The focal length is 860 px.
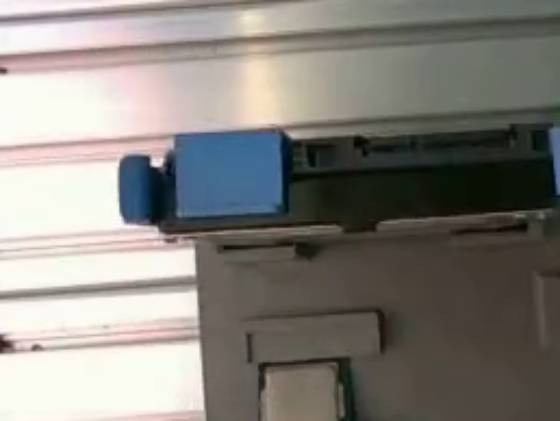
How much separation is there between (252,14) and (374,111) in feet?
0.223

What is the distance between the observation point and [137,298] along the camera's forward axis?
38.3 cm

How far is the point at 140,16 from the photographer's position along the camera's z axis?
1.277 ft

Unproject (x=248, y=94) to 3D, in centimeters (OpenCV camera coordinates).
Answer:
(-1.2, -5.0, 38.0)

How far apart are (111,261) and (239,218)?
182mm

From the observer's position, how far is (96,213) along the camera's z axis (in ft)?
1.272

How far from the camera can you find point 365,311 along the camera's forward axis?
0.353 m

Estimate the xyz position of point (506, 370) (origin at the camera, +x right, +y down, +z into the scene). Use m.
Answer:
(0.095, 0.067, 0.350)

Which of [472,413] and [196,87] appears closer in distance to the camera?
[472,413]

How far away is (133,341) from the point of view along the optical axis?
38.3cm

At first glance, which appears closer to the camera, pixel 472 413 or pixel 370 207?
pixel 370 207

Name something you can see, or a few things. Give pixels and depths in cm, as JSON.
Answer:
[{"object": "disk", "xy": [365, 174], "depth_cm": 21.6}, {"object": "small square silver processor chip", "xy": [300, 406], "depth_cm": 35.3}]

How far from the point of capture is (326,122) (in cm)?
37.4

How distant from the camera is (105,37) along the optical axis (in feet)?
1.283

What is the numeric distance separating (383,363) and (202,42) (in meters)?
0.159

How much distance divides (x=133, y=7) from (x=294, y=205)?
205 millimetres

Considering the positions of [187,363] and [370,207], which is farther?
[187,363]

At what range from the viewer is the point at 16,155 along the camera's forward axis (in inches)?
15.73
